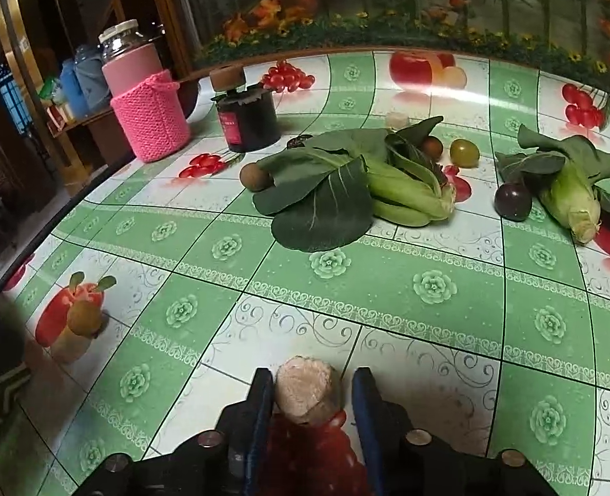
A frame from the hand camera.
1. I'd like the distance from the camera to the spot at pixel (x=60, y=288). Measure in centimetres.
Around 21.0 centimetres
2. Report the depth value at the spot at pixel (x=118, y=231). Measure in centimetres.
Around 24.8 centimetres
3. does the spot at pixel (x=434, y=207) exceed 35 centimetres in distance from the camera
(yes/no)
No
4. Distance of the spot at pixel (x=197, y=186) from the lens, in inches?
Around 10.8 inches
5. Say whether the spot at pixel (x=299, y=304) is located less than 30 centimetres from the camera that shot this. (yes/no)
Yes
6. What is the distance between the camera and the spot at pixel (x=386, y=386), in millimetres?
Around 118 millimetres
